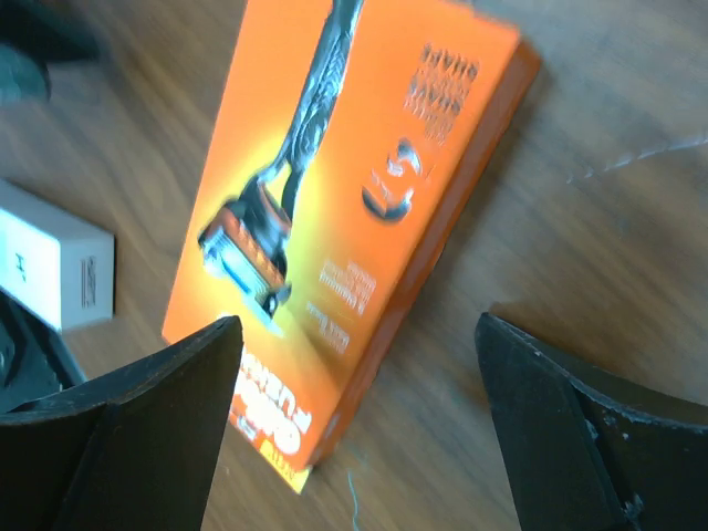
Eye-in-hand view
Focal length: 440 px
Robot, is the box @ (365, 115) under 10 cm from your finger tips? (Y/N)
Y
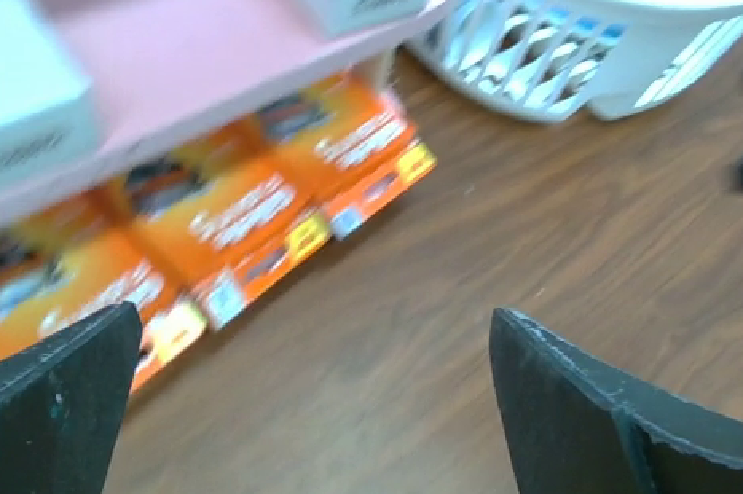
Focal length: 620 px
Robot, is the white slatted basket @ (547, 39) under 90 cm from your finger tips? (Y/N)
Y
